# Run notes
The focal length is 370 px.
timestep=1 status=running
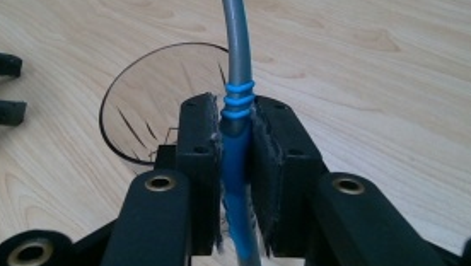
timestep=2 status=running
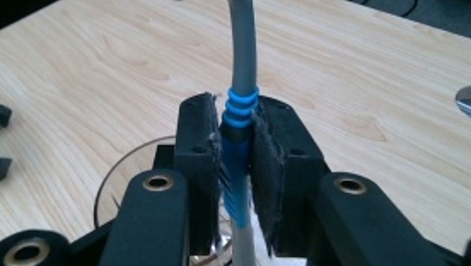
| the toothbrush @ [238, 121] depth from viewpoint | 96 millimeters |
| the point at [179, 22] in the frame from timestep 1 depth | 377 millimeters |
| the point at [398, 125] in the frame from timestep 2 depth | 329 millimeters |
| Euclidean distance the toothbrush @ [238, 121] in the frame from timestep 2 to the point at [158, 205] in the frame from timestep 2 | 38 millimeters |
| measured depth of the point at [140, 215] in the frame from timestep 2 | 62 millimeters |
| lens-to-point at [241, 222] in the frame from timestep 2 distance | 116 millimeters |
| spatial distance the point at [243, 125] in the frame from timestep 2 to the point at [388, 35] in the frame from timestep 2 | 371 millimeters |
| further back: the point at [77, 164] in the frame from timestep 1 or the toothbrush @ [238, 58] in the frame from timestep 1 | The point at [77, 164] in the frame from timestep 1 |
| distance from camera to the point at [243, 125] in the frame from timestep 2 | 97 millimeters |
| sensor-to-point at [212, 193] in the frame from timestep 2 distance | 79 millimeters |
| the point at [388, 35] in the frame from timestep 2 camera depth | 413 millimeters |
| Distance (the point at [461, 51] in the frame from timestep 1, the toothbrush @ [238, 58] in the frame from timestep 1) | 269 millimeters |
